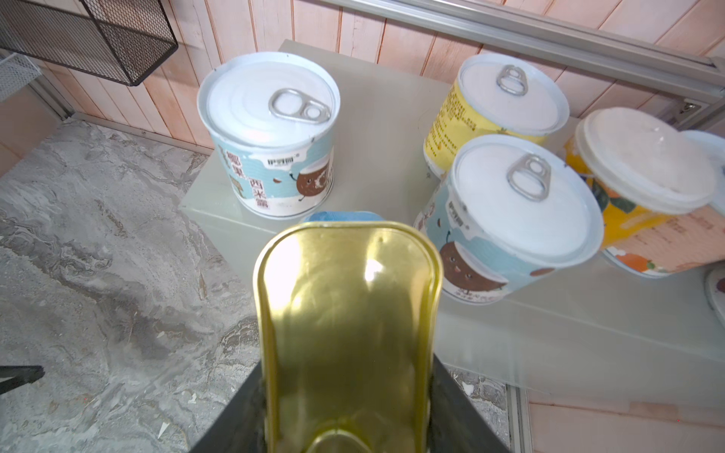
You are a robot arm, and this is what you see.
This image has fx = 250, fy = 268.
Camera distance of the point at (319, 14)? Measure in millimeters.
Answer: Roughly 375 mm.
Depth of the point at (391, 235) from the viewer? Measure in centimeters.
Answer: Roughly 8.2 cm from the viewpoint.
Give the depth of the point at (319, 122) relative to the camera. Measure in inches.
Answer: Depth: 5.2 in.
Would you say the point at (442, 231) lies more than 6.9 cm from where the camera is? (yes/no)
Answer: yes
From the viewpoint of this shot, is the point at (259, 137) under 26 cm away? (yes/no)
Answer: yes
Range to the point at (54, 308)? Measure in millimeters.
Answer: Its depth is about 442 mm.
